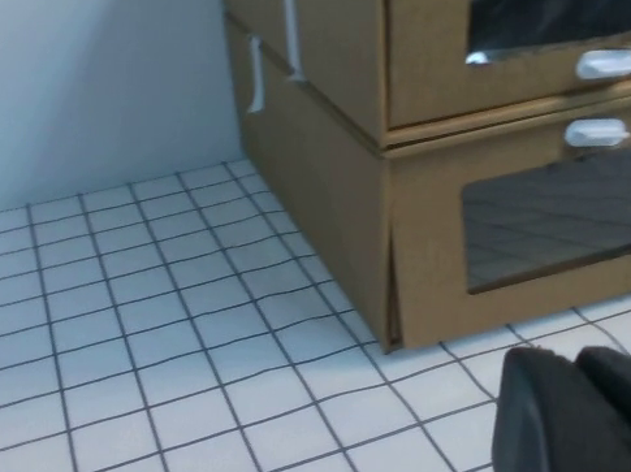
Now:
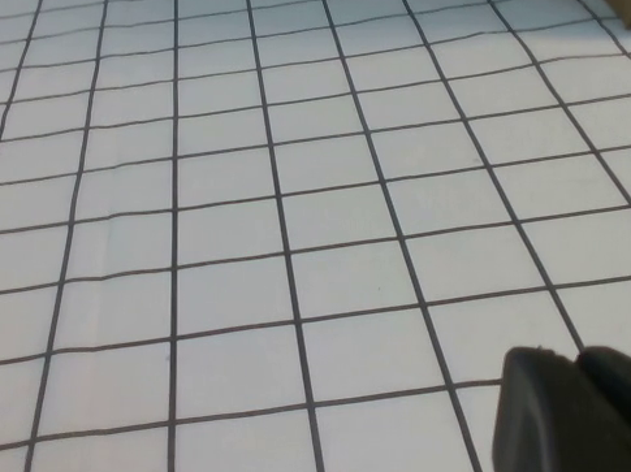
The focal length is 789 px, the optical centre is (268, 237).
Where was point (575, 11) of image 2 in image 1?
[342, 337]
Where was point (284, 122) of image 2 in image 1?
out of view
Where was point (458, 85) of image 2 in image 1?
[253, 433]
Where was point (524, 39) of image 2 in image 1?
[303, 374]
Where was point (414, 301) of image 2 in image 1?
out of view
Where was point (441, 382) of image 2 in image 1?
out of view
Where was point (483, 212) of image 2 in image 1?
out of view
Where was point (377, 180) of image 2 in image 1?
out of view
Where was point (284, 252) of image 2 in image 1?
out of view
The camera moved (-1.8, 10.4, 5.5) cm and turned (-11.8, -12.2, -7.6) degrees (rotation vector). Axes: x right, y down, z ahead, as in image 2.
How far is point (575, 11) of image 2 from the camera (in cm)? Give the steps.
In image 1: (342, 337)
Lens distortion: small
Without the rotation = (342, 337) rotated by (11.8, 12.2, 7.6) degrees = (513, 195)
Disparity in y = 195 - 11 = 184 px
Pixels from centre = 195 - 237 = -42 px
Depth = (focal length * move down - pixels from centre * move ahead) / disparity = (789 * 10.4 - (-42) * 5.5) / 184 = (8205.6 - (-231)) / 184 = 8436.6 / 184 = 45.9 cm
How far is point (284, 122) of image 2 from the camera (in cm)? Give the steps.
In image 1: out of view, so can't triangulate
Estimated depth ~ 41.6 cm
